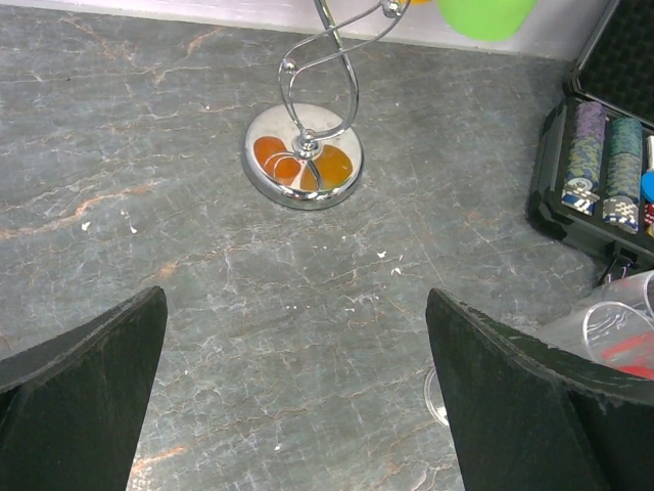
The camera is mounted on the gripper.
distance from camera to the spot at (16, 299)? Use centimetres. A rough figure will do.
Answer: 39cm
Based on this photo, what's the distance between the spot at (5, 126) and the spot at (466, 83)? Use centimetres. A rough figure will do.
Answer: 60cm
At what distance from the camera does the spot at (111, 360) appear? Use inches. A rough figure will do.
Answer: 4in
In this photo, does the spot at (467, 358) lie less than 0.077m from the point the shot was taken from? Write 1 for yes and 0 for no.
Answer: 0
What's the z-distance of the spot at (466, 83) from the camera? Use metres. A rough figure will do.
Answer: 0.66m
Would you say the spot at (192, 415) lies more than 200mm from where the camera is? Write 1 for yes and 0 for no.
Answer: 1
